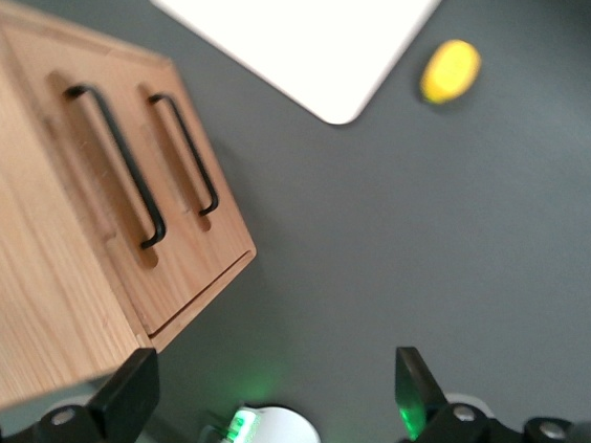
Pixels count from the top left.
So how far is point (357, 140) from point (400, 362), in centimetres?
50.5 centimetres.
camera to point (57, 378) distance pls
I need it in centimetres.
37.6 centimetres.
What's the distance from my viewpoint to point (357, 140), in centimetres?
60.2 centimetres.
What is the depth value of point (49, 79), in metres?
0.373 metres.
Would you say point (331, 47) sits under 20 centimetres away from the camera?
No.
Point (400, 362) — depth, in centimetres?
12.9 centimetres.
